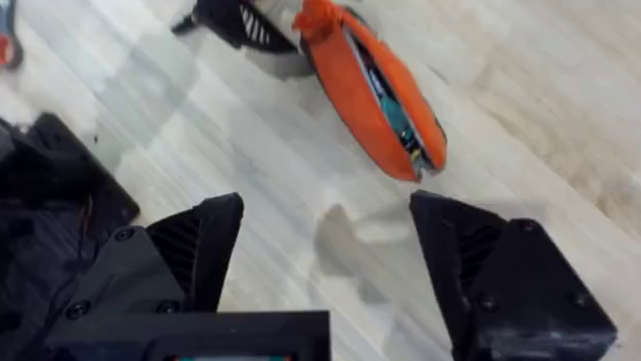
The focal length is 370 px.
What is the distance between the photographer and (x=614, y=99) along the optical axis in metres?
0.388

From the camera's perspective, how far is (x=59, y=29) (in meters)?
0.522

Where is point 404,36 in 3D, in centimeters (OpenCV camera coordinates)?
(9.9, -16.9, 43.2)

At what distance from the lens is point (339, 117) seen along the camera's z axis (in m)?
0.444

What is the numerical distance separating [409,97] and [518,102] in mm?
147

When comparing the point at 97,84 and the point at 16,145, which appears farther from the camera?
the point at 97,84

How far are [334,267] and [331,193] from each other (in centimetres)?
8.7

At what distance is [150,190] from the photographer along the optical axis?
487 mm

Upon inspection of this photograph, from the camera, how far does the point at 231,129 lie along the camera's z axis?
0.469 meters

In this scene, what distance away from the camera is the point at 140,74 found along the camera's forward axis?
49.6 centimetres

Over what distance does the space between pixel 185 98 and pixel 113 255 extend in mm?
389

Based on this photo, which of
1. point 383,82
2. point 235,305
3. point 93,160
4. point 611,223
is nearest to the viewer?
point 383,82

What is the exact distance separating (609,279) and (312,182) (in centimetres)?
33.3

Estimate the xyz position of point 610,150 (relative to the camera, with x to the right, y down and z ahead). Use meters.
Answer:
(0.307, -0.032, 0.388)

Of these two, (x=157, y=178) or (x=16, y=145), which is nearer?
(x=16, y=145)

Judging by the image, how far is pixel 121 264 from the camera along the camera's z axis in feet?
0.420

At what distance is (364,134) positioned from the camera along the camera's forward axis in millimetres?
386

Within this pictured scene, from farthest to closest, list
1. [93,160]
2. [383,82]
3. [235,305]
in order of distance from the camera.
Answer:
[93,160], [235,305], [383,82]

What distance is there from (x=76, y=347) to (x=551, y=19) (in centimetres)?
49.4

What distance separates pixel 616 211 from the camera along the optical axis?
0.385 meters

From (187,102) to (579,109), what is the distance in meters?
0.461

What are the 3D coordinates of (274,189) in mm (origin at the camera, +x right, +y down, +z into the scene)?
(-56, 11, 456)

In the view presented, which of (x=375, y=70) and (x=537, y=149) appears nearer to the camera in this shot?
(x=375, y=70)
